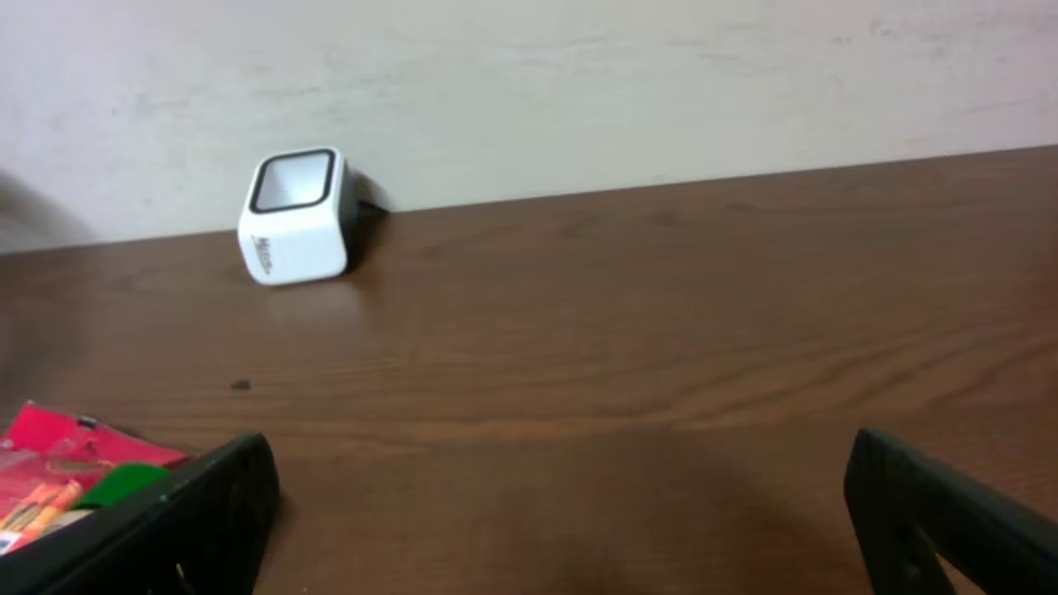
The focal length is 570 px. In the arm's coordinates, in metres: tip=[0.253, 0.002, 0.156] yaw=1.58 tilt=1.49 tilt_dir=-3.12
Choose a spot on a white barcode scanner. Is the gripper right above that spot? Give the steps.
White barcode scanner: pixel (297, 225)
Spot straight below the gripper: below the picture
Error right in the picture ≈ -0.235 m
Error up in the picture ≈ 0.373 m
Picture right, in the arm's axes = (cos(yaw), sin(yaw)) = (cos(1.58), sin(1.58)) = (-0.009, 1.000)
Picture up, in the arm's axes = (-sin(yaw), cos(yaw)) = (-1.000, -0.009)
Move = error right · picture right + error up · picture up = -0.235 · (-0.009, 1.000) + 0.373 · (-1.000, -0.009) = (-0.371, -0.238) m
Goal = tip + move = (0.253, 0.002) + (-0.371, -0.238) = (-0.118, -0.236) m
Length of the move = √((-0.371)² + (-0.238)²) = 0.441 m
Lined up (within 0.02 m)? 0.441 ≥ 0.02, so no
